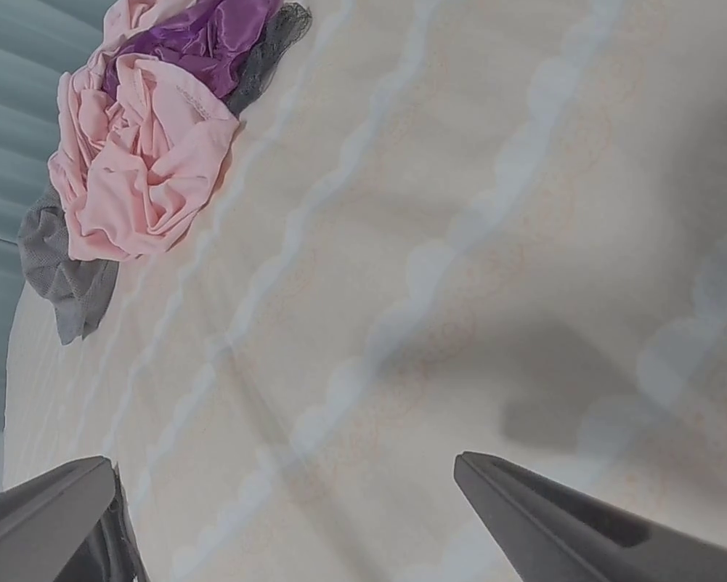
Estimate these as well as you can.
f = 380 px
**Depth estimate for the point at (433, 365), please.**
About 13.3 cm.

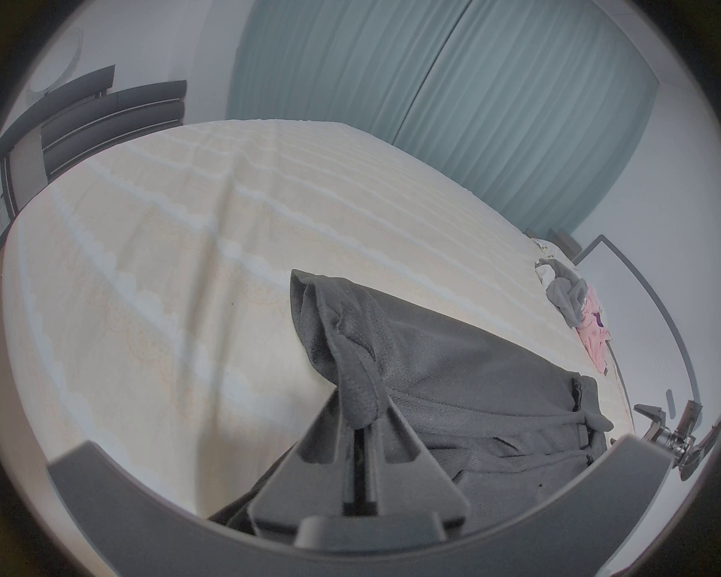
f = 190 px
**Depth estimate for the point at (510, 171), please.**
About 105.9 cm.

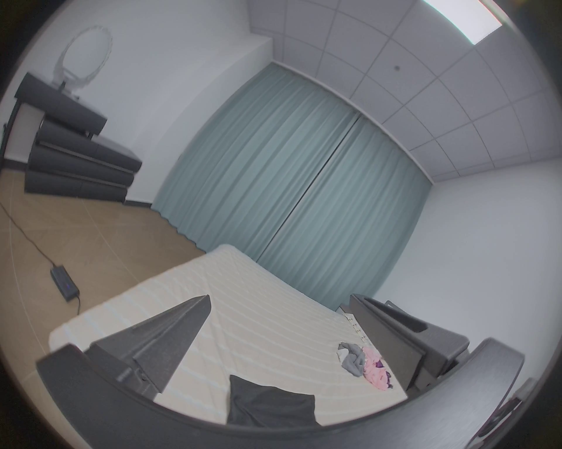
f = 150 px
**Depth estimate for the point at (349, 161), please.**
About 177.6 cm.

